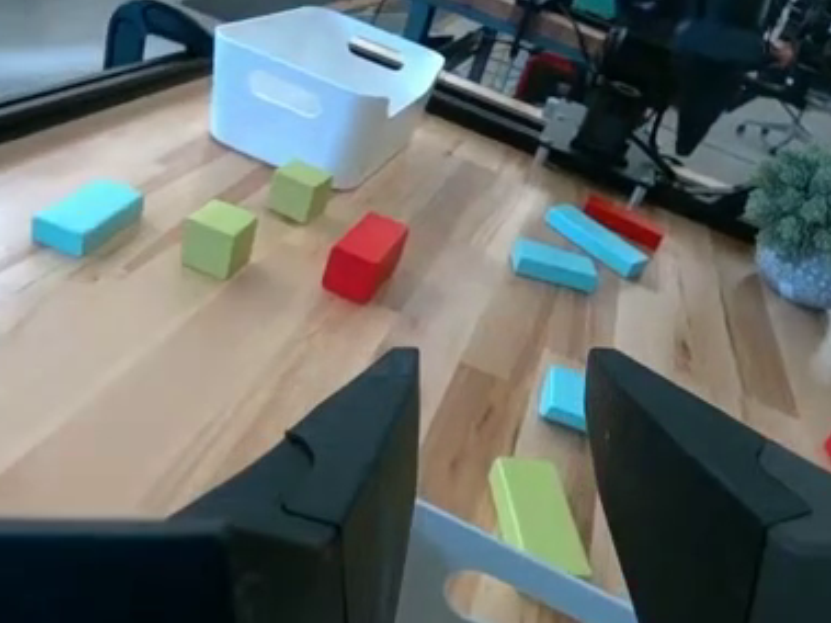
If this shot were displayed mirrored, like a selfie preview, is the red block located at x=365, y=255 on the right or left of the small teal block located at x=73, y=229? Left
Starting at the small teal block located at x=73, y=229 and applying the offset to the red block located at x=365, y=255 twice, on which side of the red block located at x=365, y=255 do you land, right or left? Right
